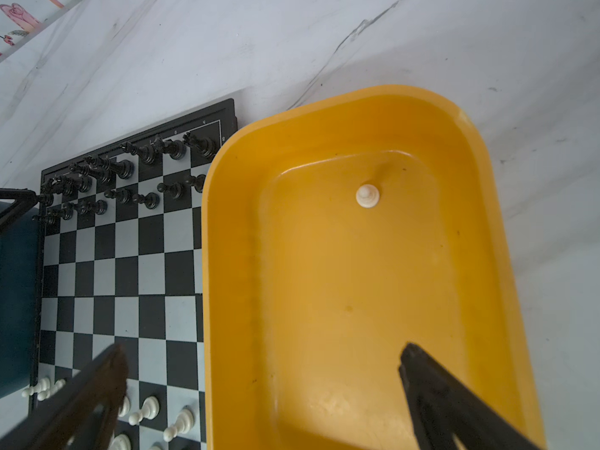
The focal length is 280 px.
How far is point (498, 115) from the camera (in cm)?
18.0
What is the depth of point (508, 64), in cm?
18.0
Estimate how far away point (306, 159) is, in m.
0.23
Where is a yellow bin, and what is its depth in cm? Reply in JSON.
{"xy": [332, 279], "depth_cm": 21.1}
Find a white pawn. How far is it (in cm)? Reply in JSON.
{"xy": [185, 420], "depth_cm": 23.0}
